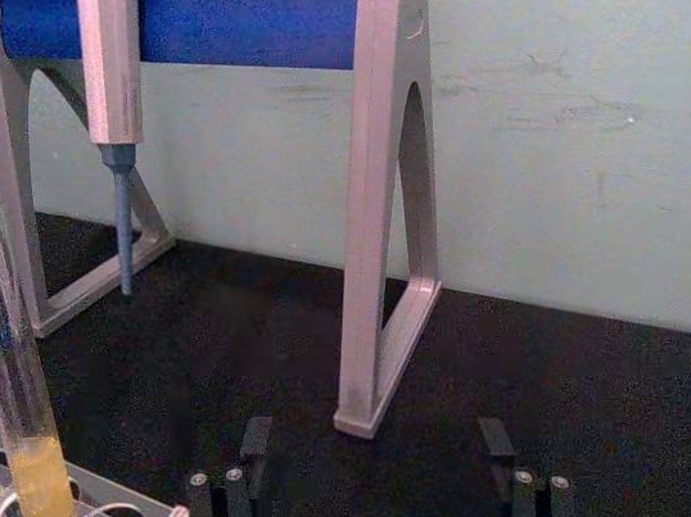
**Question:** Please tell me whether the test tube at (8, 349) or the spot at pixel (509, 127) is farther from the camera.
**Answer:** That would be the spot at pixel (509, 127).

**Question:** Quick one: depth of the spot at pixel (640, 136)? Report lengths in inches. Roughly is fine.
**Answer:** Close to 13 in.

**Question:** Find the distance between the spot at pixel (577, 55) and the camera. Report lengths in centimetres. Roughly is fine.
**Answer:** I'd estimate 32 cm.

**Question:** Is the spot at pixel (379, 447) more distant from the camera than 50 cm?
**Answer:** No.

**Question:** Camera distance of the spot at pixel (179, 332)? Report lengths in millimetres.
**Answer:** The depth is 402 mm.

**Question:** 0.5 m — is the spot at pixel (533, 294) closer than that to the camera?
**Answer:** Yes.

